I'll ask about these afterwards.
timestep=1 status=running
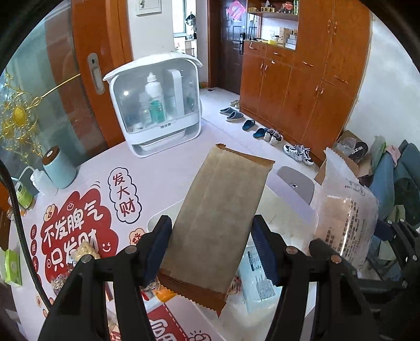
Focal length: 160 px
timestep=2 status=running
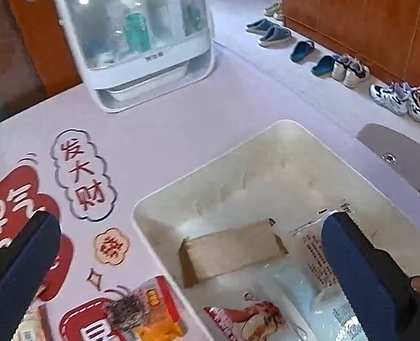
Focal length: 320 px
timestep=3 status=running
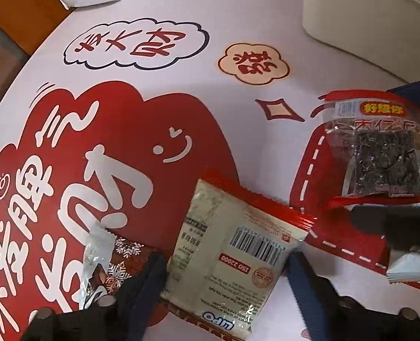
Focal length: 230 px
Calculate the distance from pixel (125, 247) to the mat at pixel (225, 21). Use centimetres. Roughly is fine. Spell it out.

twenty-one centimetres

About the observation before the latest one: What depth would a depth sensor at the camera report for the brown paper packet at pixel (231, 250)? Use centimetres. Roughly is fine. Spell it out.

thirty-nine centimetres

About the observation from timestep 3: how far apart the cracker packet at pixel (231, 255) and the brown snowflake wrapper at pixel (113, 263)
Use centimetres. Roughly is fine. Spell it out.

seven centimetres

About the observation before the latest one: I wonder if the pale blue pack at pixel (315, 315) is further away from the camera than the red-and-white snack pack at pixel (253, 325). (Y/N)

Y

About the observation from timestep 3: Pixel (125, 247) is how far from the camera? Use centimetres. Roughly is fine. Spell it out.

thirteen centimetres

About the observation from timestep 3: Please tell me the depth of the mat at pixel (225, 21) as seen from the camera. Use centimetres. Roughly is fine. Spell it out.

nineteen centimetres

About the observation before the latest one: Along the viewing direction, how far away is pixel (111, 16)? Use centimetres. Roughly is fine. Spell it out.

forty-seven centimetres

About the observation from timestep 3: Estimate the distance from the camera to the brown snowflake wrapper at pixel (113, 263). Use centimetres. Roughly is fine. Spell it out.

twelve centimetres

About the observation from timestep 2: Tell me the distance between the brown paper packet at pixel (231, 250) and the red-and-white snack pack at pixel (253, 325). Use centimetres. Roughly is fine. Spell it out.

thirteen centimetres

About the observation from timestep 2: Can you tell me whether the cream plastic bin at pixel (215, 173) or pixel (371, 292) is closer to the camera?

pixel (371, 292)

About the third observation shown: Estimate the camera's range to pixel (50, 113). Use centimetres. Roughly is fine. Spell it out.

twenty centimetres

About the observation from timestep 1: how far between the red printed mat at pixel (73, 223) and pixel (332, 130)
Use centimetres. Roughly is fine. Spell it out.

one hundred eighty-five centimetres

